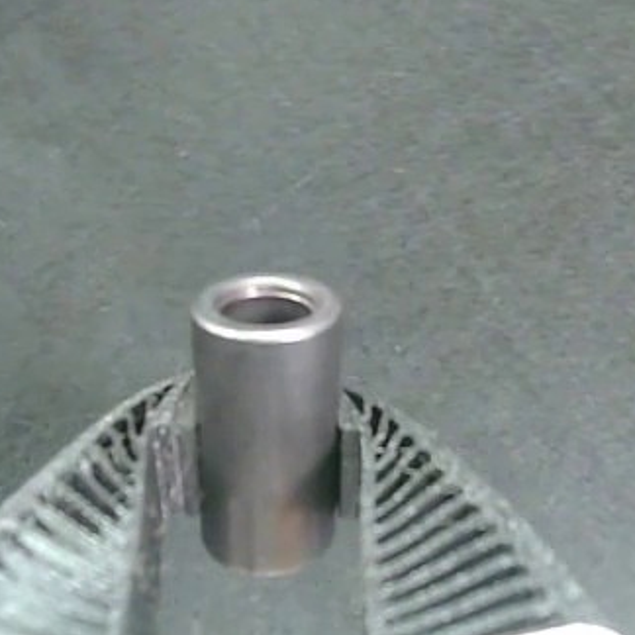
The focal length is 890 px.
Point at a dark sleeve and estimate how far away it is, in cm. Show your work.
Location: (267, 367)
Opposite edges: (198, 425), (338, 425)
Size in pixels = 338 − 198 = 140 px
True size ≈ 1.9 cm
Distance from the camera = focal length × true size ÷ size in pixels = 890 × 1.9 ÷ 140 = 12.1 cm
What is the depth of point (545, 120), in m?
0.216
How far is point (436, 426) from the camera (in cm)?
19.5
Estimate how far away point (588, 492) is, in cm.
19.2
